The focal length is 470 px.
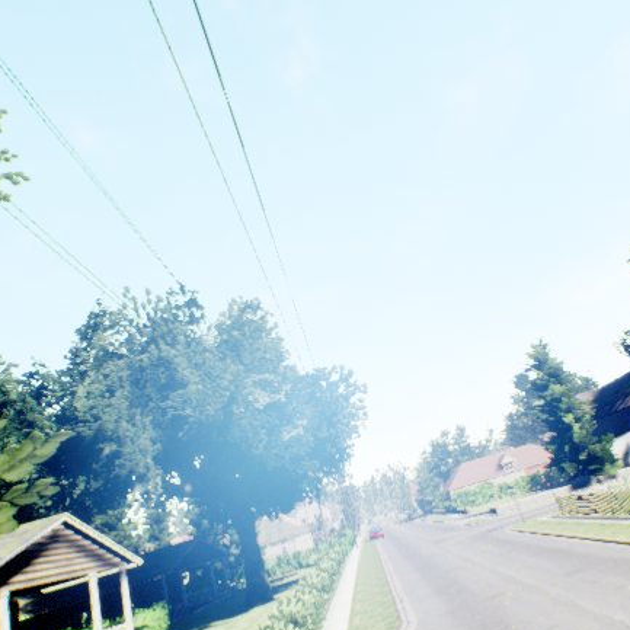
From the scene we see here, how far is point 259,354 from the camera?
35.1 metres

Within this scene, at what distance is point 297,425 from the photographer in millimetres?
27896

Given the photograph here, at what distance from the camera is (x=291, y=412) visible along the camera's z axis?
29057 millimetres

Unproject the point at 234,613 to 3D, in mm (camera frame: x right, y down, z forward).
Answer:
(-5254, 19845, 28962)

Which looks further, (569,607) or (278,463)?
(278,463)

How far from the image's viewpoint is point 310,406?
31.8 meters

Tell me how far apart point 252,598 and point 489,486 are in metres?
52.8

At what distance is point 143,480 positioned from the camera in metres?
26.9

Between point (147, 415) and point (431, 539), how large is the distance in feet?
87.6

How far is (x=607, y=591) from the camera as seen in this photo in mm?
11126

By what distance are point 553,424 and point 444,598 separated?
3765 cm

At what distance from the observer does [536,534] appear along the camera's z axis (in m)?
24.2

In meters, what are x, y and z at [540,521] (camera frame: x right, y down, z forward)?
(14.89, 13.75, 28.20)

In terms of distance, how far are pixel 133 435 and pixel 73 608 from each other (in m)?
16.7

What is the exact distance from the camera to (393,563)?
3004cm

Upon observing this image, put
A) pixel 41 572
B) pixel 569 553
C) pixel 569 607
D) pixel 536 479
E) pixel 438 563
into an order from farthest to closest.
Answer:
pixel 536 479 → pixel 438 563 → pixel 569 553 → pixel 41 572 → pixel 569 607

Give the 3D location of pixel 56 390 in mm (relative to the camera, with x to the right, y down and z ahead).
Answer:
(-19507, 6121, 36456)

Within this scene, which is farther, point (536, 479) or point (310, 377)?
point (536, 479)

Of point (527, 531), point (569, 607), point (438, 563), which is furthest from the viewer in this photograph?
point (527, 531)

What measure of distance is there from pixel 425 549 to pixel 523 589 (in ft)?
69.0

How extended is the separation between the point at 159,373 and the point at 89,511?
99.9 ft

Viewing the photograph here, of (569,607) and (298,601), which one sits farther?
(298,601)

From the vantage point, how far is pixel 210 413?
23672 mm
